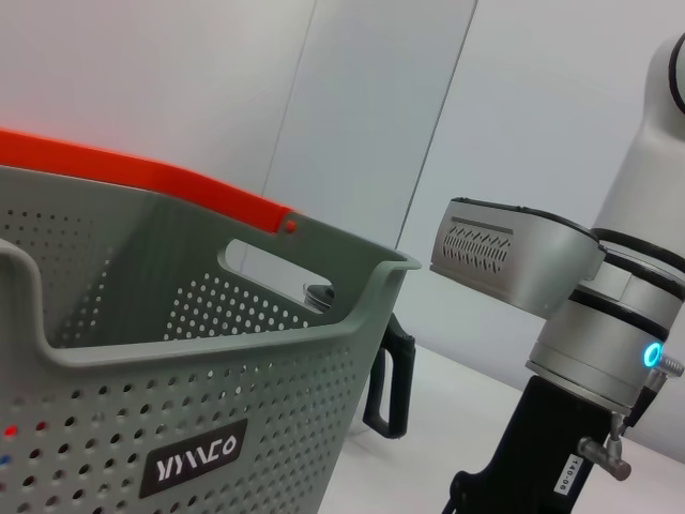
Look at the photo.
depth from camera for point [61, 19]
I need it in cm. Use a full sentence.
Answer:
The range from the camera to point [61, 19] is 43.4 centimeters.
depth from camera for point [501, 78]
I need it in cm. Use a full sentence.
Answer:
The range from the camera to point [501, 78] is 90.1 centimeters.
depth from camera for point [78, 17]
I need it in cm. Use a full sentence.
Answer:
The range from the camera to point [78, 17] is 44.3 centimeters.
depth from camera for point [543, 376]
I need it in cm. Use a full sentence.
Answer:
The range from the camera to point [543, 376] is 36.8 centimeters.
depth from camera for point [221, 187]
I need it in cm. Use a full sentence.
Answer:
The range from the camera to point [221, 187] is 51.3 centimeters.
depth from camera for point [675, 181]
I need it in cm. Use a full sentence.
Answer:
The range from the camera to point [675, 181] is 35.9 centimeters.
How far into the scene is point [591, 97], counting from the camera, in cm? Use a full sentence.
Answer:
Looking through the camera, point [591, 97] is about 85.5 centimeters away.
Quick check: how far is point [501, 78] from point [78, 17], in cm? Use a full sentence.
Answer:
The distance from point [501, 78] to point [78, 17] is 61.4 centimeters.
